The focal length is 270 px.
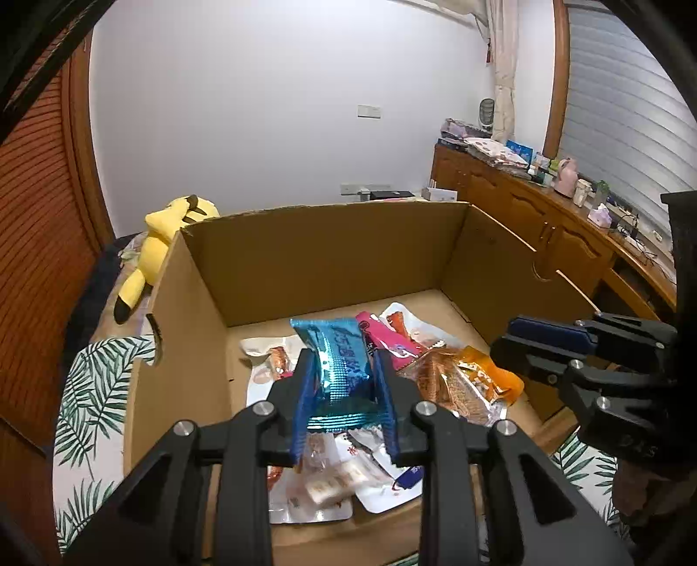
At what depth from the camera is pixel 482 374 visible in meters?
0.219

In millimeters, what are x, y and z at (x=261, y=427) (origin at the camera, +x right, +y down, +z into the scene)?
(-26, 42, 71)

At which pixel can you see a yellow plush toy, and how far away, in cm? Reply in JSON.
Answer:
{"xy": [157, 235], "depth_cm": 60.0}

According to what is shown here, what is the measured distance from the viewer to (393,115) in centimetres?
162.8

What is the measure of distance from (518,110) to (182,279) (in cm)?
223.6

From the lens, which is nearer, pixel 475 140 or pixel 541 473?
pixel 541 473

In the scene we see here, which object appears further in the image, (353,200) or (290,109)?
(353,200)

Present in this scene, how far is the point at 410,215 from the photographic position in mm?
262

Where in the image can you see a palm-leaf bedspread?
(96, 383)

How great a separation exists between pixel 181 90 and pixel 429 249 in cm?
180.4

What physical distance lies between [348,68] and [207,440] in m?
1.965

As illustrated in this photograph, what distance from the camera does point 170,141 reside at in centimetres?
126.4

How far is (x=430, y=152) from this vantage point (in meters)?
1.894

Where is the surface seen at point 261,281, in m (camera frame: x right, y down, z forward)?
(-0.082, -0.008, 0.251)

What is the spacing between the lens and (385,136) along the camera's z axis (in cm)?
172.9

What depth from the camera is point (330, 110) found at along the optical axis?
1.500 m

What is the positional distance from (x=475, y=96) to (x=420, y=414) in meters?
2.498

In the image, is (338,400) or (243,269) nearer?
(338,400)

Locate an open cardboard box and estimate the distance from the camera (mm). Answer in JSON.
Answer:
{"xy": [331, 257], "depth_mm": 262}

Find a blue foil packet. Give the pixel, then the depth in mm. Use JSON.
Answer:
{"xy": [342, 362], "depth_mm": 114}

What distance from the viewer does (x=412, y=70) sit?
4.612ft
